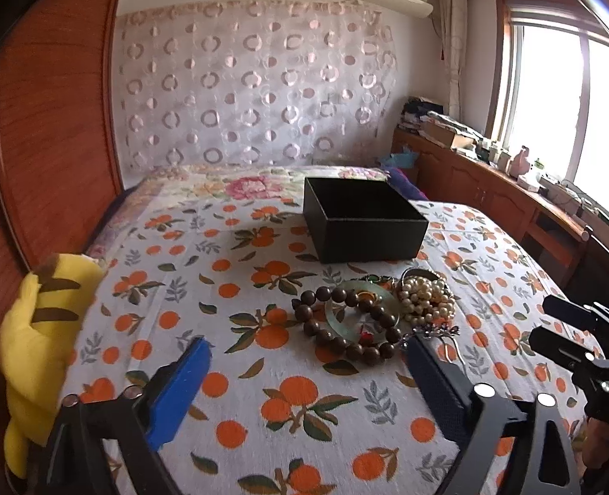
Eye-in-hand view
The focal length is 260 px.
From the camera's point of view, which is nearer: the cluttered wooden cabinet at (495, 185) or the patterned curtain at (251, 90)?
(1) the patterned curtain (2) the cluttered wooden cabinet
(2)
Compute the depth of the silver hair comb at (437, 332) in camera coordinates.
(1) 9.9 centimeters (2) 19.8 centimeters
(2)
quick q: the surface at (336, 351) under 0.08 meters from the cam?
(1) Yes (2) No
(2)
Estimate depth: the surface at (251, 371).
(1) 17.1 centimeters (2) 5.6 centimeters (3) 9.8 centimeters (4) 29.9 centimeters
(1)
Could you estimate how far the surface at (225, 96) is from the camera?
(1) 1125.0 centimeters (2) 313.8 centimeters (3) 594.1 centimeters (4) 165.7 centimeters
(4)
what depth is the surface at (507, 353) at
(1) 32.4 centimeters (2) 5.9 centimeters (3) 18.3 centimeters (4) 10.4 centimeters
(3)
